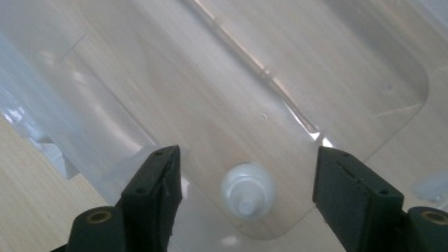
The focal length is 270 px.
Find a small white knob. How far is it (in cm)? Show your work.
Location: (247, 184)
Opposite edges: (236, 166), (262, 216)
Size in the image = √((262 - 236)² + (216 - 166)²) = 56 px
Actual size ≈ 4.2 cm
Distance from the camera = focal length × actual size / size in the image = 270 × 4.2 / 56 = 20.2 cm
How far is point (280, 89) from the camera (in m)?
0.199
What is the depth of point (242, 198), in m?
0.202
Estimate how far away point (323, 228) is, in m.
0.199
